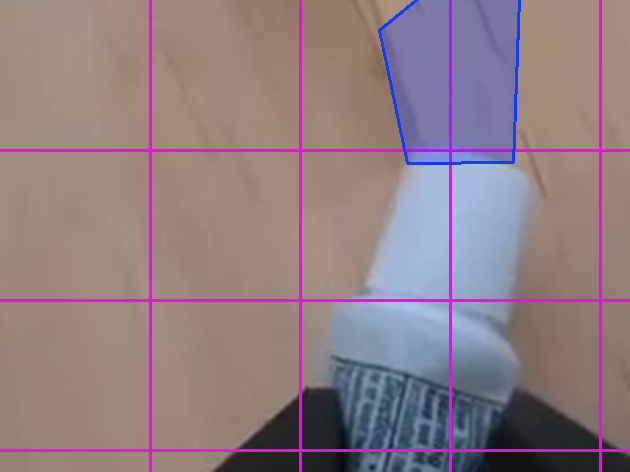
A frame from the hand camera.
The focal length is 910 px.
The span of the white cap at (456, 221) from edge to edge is 0.016 m.
